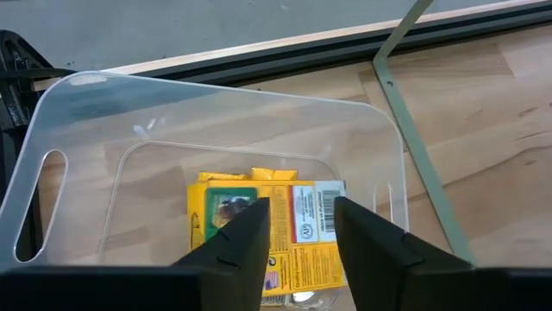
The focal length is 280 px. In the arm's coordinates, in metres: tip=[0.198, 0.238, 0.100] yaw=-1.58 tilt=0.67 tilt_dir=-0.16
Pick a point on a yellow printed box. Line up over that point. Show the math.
Yellow printed box: at (304, 264)
Going straight down, the gripper lands at: (280, 223)
Gap right in the picture ~ 0.015 m
Gap up in the picture ~ -0.026 m
Picture right, in the arm's axes = (cos(yaw), sin(yaw)) = (cos(-1.58), sin(-1.58)) = (-0.009, -1.000)
Picture up, in the arm's axes = (-sin(yaw), cos(yaw)) = (1.000, -0.009)
Move = gap right * picture right + gap up * picture up = 0.015 * (-0.009, -1.000) + (-0.026) * (1.000, -0.009) = (-0.026, -0.015) m
Goal = tip + move = (0.198, 0.238) + (-0.026, -0.015) = (0.172, 0.223) m
Length of the move = sqrt((-0.026)**2 + (-0.015)**2) = 0.030 m
Lined up to begin with (within 0.02 m)? 0.030 >= 0.02, so no
